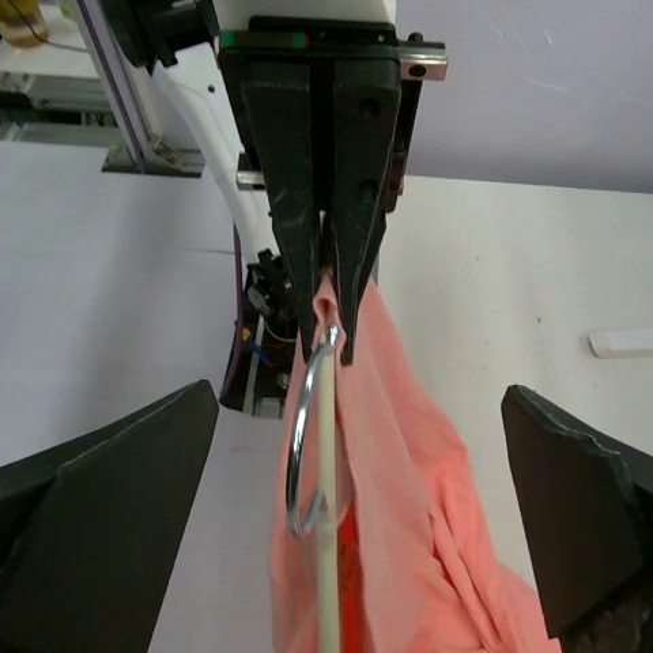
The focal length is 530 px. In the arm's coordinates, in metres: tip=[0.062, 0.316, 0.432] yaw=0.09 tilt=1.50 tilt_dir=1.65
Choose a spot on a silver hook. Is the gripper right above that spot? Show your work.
Silver hook: pixel (313, 366)
Where the gripper would land: (344, 611)
Gap right in the picture: about -0.018 m
Gap up in the picture: about 0.038 m
Picture right, in the arm's axes = (cos(yaw), sin(yaw)) = (cos(0.09), sin(0.09)) = (0.996, 0.090)
Picture up, in the arm's axes = (-sin(yaw), cos(yaw)) = (-0.090, 0.996)
Move = gap right * picture right + gap up * picture up = -0.018 * (0.996, 0.090) + 0.038 * (-0.090, 0.996) = (-0.021, 0.036) m
New position = tip + move = (0.062, 0.316) + (-0.021, 0.036) = (0.041, 0.352) m
Distance to move = sqrt((-0.021)^2 + 0.036^2) = 0.042 m
Lined up (within 0.02 m)? 0.042 >= 0.02, so no
